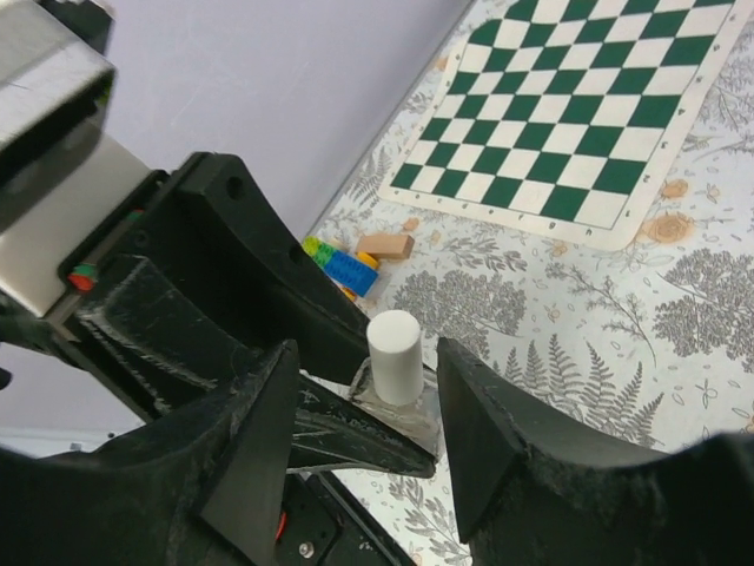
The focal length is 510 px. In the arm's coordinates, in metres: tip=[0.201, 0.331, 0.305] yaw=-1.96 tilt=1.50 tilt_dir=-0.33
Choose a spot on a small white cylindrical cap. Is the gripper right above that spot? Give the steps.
Small white cylindrical cap: pixel (394, 329)
Spot straight below the gripper: (367, 352)
Error right in the image ≈ 0.011 m
Error up in the image ≈ 0.003 m
Image right, in the arm's axes = (cos(yaw), sin(yaw)) = (cos(-1.96), sin(-1.96)) = (-0.379, -0.925)
Image up, in the arm's axes = (-sin(yaw), cos(yaw)) = (0.925, -0.379)
Move = error right × image right + error up × image up = 0.011 × (-0.379, -0.925) + 0.003 × (0.925, -0.379) = (-0.001, -0.011) m
Goal = tip + move = (0.201, 0.331) + (-0.001, -0.011) = (0.200, 0.320) m
Length of the move = √((-0.001)² + (-0.011)²) = 0.011 m
Lined up (within 0.02 m)? 0.011 < 0.02, so yes
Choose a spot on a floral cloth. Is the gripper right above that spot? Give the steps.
Floral cloth: pixel (685, 336)
Spot straight below the gripper: (367, 352)
Error right in the image ≈ 0.072 m
Error up in the image ≈ 0.115 m
Image right, in the arm's axes = (cos(yaw), sin(yaw)) = (cos(-1.96), sin(-1.96)) = (-0.379, -0.925)
Image up, in the arm's axes = (-sin(yaw), cos(yaw)) = (0.925, -0.379)
Move = error right × image right + error up × image up = 0.072 × (-0.379, -0.925) + 0.115 × (0.925, -0.379) = (0.079, -0.110) m
Goal = tip + move = (0.201, 0.331) + (0.079, -0.110) = (0.280, 0.221) m
Length of the move = √(0.079² + (-0.110)²) = 0.135 m
Lined up (within 0.02 m)? 0.135 ≥ 0.02, so no
